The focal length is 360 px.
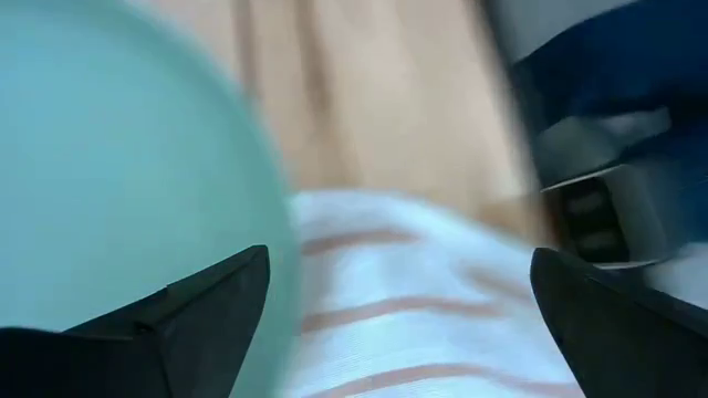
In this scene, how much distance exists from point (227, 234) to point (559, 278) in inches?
5.10

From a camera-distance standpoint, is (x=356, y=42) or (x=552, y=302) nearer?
(x=552, y=302)

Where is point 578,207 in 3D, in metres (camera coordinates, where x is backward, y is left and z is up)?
(-0.183, -0.114, -0.003)

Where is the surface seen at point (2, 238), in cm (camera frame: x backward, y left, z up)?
(-13.9, 13.9, -1.4)

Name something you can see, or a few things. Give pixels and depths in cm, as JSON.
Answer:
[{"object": "plate", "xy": [122, 176], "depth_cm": 15.3}]

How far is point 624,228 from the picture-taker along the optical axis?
0.534 ft

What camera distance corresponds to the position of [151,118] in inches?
6.34

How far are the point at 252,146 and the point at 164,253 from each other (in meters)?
0.062

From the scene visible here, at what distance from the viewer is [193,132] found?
16.6cm

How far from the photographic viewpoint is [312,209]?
0.562ft

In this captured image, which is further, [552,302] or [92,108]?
[92,108]

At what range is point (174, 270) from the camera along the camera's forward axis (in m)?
0.151

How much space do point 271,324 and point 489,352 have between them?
10.5 centimetres

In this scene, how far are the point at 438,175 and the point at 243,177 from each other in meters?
0.101

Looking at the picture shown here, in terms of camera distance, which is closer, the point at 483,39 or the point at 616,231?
the point at 616,231

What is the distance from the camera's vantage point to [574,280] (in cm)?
8.5

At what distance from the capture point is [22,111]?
147 mm

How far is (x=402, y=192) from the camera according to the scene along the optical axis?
186 mm
